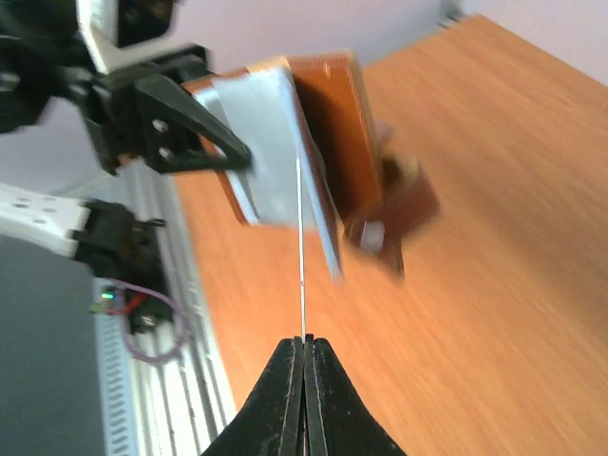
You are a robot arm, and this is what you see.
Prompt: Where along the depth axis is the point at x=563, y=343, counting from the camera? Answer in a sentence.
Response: The camera sees the point at x=563, y=343 at a depth of 15.8in.

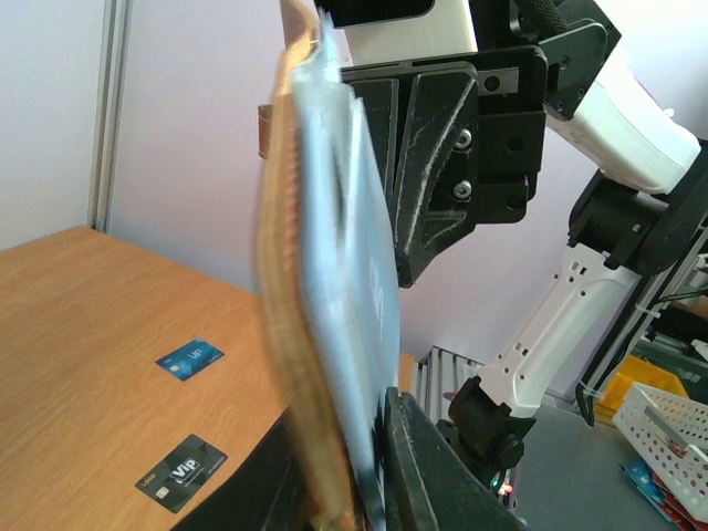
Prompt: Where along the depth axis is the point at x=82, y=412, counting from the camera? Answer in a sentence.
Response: The camera sees the point at x=82, y=412 at a depth of 19.0in.

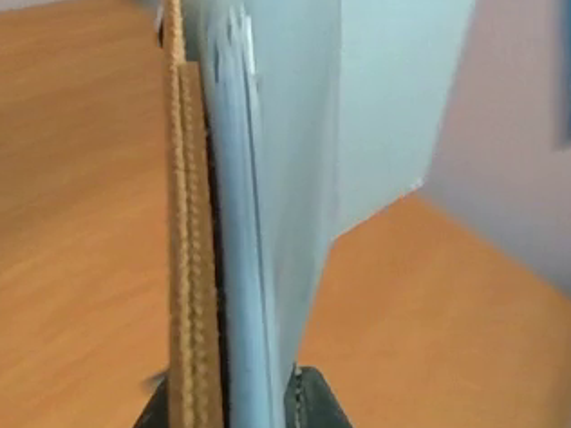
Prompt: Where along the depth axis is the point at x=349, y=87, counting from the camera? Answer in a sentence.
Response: The camera sees the point at x=349, y=87 at a depth of 4.7in.

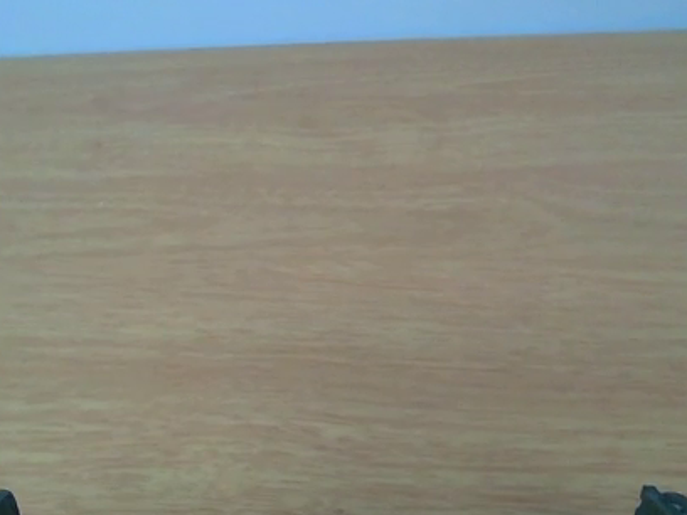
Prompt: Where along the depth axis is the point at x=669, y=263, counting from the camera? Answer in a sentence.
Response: The camera sees the point at x=669, y=263 at a depth of 10.2in.

